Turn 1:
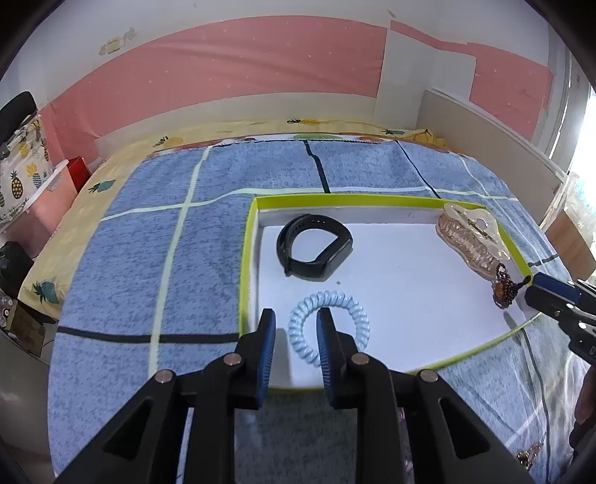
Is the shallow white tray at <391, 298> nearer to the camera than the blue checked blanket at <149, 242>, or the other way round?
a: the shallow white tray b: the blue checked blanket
a: the shallow white tray
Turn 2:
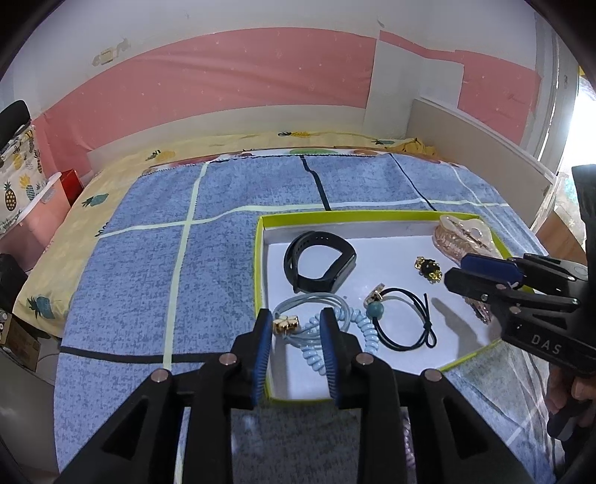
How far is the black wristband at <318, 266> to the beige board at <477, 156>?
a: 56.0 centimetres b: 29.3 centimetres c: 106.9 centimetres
c: 106.9 centimetres
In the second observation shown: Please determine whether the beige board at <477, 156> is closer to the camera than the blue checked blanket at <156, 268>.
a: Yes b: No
b: No
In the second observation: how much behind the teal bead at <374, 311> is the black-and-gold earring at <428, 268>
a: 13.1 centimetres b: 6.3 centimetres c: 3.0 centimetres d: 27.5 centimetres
c: 3.0 centimetres
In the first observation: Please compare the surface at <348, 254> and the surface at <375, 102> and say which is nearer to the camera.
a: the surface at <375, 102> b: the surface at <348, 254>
b: the surface at <348, 254>
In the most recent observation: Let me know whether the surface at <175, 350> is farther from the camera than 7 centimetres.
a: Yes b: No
a: Yes
